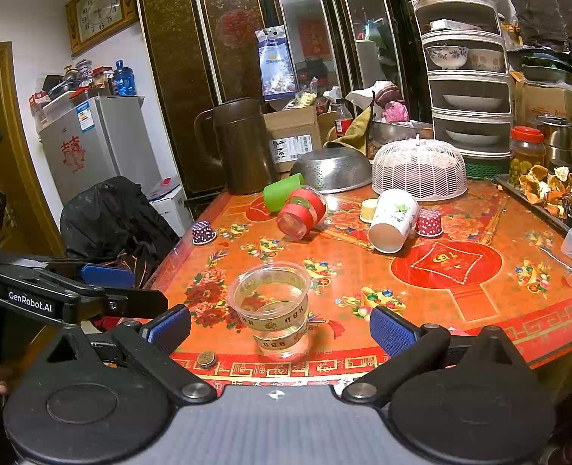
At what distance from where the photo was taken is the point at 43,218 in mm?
1228

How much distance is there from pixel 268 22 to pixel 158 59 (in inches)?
22.41

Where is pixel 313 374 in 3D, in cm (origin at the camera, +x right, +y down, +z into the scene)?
(2.6, 13.3, 24.0)

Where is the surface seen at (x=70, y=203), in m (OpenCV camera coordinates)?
(-0.968, -0.140, 0.989)

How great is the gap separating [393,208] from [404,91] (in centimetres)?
112.4

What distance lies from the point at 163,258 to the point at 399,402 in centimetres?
123.5

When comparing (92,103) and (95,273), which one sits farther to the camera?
(92,103)

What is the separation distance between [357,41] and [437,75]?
0.760 m

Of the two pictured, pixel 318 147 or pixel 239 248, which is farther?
pixel 318 147

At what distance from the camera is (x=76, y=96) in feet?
3.596

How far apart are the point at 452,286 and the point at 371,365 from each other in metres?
0.149

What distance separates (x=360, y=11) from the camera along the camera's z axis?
39.76 inches

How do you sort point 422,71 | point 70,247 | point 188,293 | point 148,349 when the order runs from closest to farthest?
1. point 148,349
2. point 188,293
3. point 70,247
4. point 422,71

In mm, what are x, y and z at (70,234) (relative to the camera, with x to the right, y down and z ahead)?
(-935, 2, 963)

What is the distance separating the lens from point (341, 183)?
65.3 centimetres

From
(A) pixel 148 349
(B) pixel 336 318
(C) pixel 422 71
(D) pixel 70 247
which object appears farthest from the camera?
(C) pixel 422 71

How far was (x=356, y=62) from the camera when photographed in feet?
3.732

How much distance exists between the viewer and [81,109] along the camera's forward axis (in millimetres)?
1118

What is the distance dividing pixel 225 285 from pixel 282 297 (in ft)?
0.498

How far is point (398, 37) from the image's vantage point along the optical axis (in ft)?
3.431

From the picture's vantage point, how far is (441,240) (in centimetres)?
38.7

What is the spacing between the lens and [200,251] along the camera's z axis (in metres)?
0.509

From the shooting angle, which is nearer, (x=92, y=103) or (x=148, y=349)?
(x=148, y=349)
